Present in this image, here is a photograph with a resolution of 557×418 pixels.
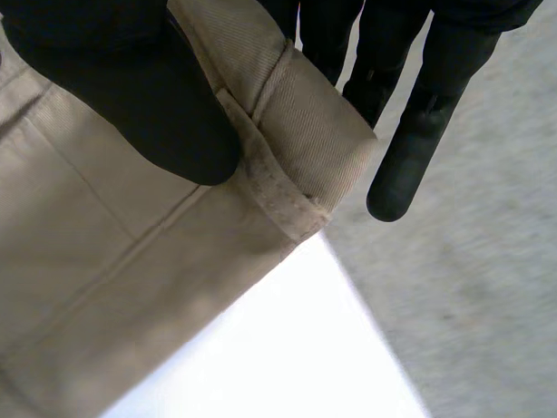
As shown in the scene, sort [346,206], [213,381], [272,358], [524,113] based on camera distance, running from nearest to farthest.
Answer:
[213,381] < [272,358] < [524,113] < [346,206]

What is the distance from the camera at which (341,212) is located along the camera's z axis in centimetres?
60.3

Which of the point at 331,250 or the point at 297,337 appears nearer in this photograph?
the point at 297,337

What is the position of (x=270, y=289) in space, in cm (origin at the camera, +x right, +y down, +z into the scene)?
(-0.9, 9.0, 39.9)

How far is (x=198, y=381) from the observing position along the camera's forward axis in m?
0.262

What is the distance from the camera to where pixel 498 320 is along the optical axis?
51.1cm

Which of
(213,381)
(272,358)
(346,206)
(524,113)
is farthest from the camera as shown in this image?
(346,206)

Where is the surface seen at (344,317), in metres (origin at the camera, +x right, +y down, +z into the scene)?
(0.093, 0.155, 0.508)

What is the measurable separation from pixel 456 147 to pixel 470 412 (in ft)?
1.313

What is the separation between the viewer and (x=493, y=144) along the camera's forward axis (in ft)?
1.630

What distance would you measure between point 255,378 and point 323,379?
108 millimetres

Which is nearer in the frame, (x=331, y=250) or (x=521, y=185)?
(x=521, y=185)

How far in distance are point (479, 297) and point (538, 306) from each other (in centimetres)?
7.1

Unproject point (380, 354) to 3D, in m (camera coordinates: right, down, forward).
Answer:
(0.155, 0.221, 0.542)

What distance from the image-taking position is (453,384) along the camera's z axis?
21.50 inches

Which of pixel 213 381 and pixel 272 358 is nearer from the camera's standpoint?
pixel 213 381

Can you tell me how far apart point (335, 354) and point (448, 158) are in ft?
1.062

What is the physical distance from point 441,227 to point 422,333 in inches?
6.74

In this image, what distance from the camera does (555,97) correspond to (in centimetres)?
46.1

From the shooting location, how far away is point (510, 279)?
50.0cm

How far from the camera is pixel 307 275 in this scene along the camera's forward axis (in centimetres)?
48.8

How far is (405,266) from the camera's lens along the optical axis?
56.4cm

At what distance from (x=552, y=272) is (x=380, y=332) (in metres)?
0.257
